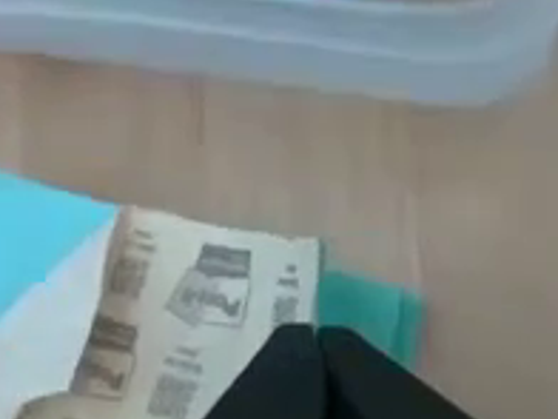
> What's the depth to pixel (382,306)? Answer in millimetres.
135
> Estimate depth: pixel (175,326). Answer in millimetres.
139
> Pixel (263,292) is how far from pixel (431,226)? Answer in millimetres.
27
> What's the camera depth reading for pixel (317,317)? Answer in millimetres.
136
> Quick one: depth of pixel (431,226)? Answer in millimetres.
139
